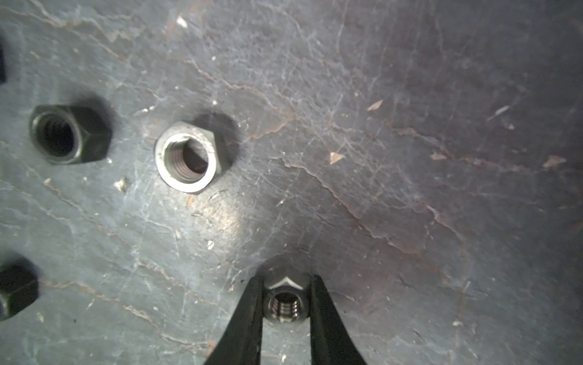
Estimate how far from the lens the silver nut at (x=191, y=156) is. I need it in inches.
Answer:
3.4 inches
Judging by the image, how wide do you think the silver nut at (x=191, y=156) is (inches)?
Answer:
1.0 inches
